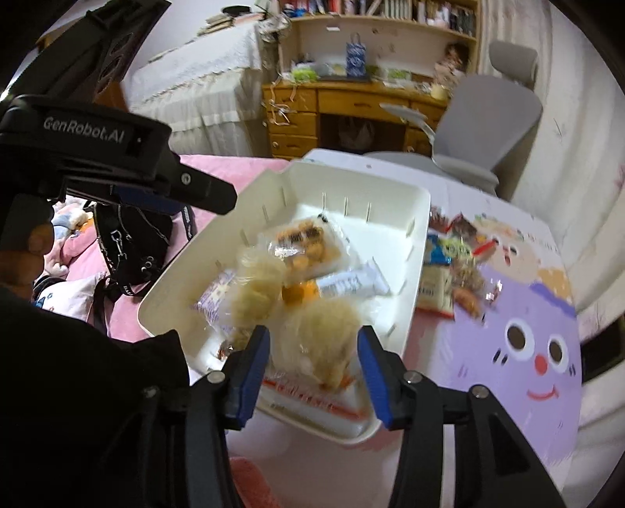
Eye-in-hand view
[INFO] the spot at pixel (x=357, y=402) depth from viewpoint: 6.4 inches
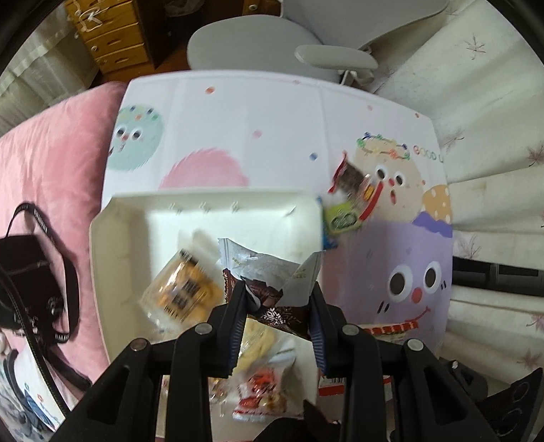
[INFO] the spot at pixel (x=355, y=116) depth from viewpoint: 13.8 inches
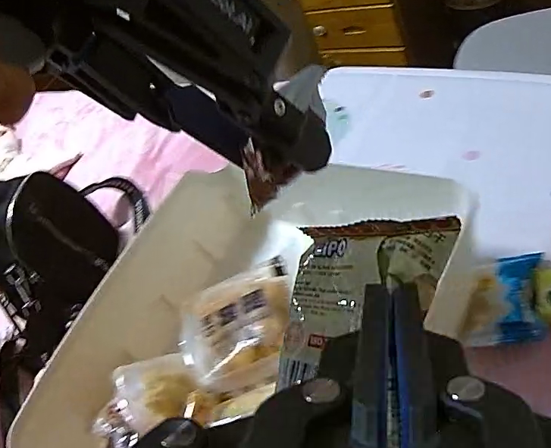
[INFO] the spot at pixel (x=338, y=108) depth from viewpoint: 20.6 inches
